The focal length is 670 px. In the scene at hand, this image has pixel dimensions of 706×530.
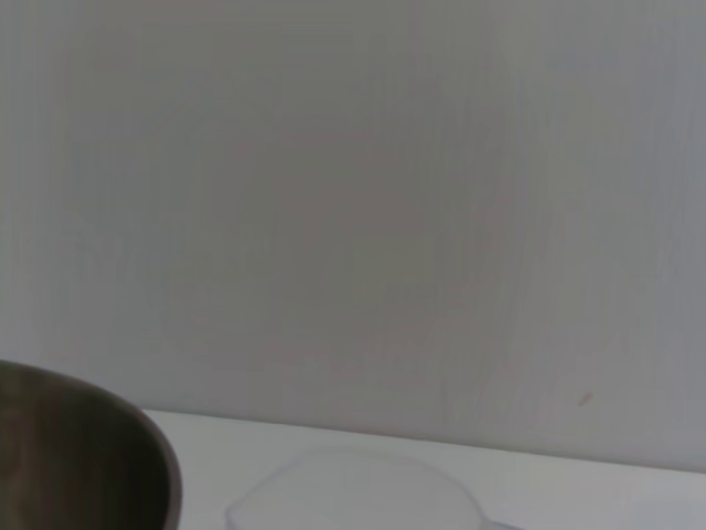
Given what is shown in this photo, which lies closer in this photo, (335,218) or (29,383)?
(29,383)

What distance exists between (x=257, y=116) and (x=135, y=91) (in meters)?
0.069

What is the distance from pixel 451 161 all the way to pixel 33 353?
286 millimetres

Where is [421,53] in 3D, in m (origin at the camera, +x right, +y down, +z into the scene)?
(0.033, -0.115, 0.363)

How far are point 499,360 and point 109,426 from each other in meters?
0.262

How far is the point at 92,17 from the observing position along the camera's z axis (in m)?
0.363

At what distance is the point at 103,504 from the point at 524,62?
11.52 inches

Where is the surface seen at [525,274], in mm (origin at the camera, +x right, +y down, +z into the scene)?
(98, 5, 396)

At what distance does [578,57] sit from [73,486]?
312mm

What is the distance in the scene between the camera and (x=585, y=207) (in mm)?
383

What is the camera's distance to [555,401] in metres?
0.417

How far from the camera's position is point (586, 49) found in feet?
1.178

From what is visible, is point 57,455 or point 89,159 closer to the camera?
point 57,455

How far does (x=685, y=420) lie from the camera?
0.417 meters

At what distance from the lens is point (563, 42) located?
35.9 centimetres

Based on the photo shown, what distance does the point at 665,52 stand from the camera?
358mm

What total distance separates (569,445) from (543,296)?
0.101 m

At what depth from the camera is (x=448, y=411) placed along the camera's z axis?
1.387ft

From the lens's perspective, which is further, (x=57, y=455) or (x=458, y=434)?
(x=458, y=434)

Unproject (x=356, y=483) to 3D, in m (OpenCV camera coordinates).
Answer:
(-0.002, 0.118, 0.366)

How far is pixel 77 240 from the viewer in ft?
1.312
